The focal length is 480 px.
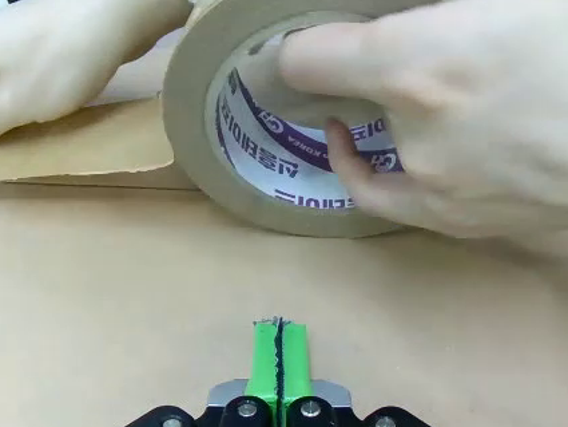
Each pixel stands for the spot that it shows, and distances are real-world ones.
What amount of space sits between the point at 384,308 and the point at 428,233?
45 mm

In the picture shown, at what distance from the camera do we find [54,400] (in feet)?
0.52

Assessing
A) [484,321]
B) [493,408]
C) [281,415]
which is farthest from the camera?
[484,321]

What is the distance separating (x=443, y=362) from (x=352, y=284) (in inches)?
1.79

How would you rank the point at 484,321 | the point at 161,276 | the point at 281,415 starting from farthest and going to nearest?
the point at 161,276, the point at 484,321, the point at 281,415

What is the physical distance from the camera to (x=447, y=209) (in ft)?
0.46

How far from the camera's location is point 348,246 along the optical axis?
0.656 ft

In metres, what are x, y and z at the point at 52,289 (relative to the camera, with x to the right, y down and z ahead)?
(-0.099, 0.033, 0.190)

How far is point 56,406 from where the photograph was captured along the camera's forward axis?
0.515 ft

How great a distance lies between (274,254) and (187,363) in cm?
5.8

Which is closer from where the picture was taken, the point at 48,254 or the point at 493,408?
the point at 493,408

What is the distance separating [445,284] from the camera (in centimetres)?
18.4

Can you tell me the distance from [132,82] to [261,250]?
0.489ft

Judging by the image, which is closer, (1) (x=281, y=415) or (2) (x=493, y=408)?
(1) (x=281, y=415)

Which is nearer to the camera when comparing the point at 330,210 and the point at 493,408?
the point at 493,408

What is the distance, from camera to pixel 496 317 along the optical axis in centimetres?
17.2

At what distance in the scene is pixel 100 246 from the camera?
20.4 cm

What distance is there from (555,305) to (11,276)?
23.3cm

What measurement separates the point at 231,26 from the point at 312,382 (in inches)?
4.14

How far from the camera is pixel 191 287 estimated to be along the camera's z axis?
0.19m

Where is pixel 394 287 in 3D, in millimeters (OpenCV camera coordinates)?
(42, 28, 180)

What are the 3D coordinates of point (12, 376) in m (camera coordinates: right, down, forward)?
(-0.107, 0.065, 0.164)

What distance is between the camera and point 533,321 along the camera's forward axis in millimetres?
169
